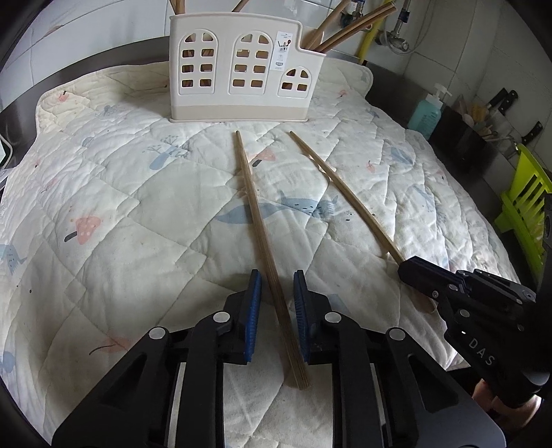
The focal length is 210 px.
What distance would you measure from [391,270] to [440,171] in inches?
11.21

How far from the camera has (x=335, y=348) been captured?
63 mm

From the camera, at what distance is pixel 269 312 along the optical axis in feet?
0.371

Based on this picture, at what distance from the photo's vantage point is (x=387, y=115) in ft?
1.382

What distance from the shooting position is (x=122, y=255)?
0.371 ft

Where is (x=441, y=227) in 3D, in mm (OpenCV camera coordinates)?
(190, 6, 194)

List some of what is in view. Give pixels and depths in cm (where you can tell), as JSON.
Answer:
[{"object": "quilted cloth", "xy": [120, 192], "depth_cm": 14.3}, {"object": "utensil holder", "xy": [238, 69], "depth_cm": 19.5}, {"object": "counter", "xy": [390, 79], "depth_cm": 44.4}, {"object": "green rack", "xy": [520, 206]}]

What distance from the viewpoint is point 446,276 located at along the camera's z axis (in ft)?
0.360

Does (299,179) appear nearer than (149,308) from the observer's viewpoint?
No

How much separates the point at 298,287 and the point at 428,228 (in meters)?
0.171

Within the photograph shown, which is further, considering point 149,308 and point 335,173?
point 335,173

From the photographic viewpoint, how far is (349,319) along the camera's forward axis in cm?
7.5

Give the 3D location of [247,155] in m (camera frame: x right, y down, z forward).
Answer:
(-0.030, -0.066, 0.200)

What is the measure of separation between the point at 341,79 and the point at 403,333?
0.527 meters

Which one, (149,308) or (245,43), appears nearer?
(149,308)

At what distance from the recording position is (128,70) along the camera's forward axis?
0.227 m

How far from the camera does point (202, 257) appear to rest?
12.8 centimetres
